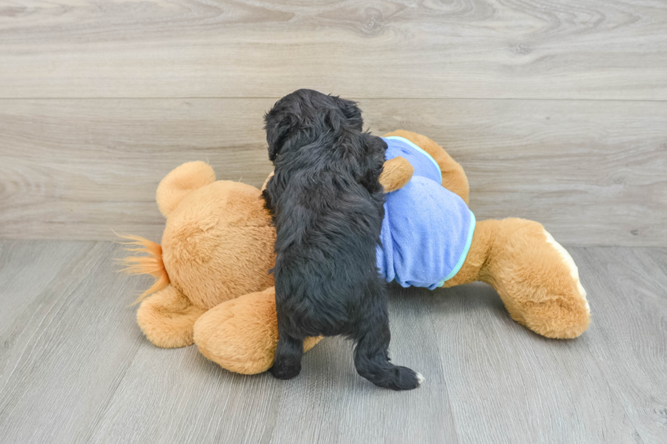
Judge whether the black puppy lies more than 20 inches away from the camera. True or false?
True
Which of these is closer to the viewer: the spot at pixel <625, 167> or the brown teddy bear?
brown teddy bear
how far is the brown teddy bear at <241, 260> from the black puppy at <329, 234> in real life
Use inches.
5.9
